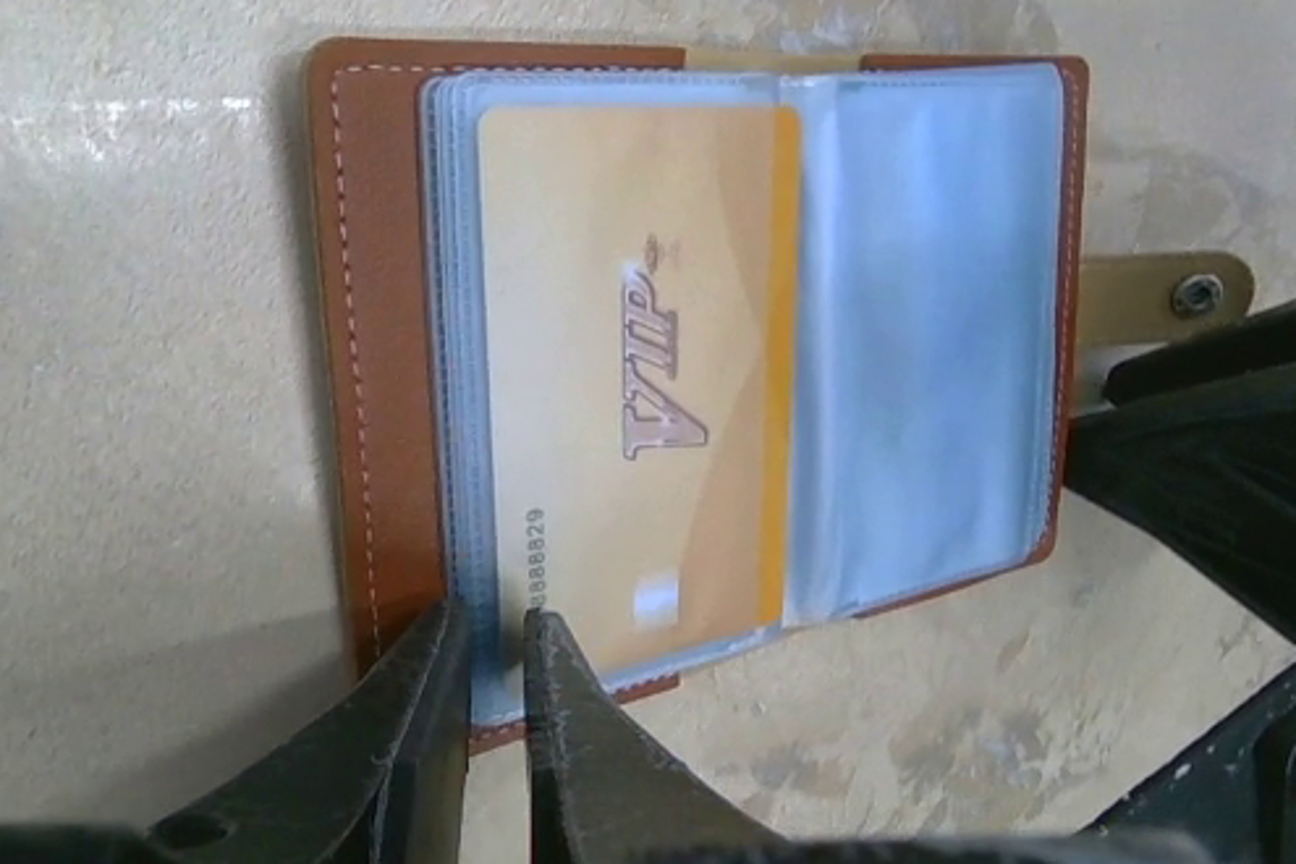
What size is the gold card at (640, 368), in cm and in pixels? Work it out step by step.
Real span ≈ 8.4 cm
Endpoints: (640, 108), (640, 663)
Span in pixels = 663 - 108 = 555 px
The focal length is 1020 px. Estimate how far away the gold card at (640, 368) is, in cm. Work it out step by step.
Depth = focal length × real span / span in pixels = 1020 × 8.4 / 555 = 15.4 cm
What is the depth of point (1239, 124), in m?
0.260
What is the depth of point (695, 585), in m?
0.166
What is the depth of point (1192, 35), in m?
0.241
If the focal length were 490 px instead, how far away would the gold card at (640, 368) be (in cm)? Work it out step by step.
Depth = focal length × real span / span in pixels = 490 × 8.4 / 555 = 7.4 cm
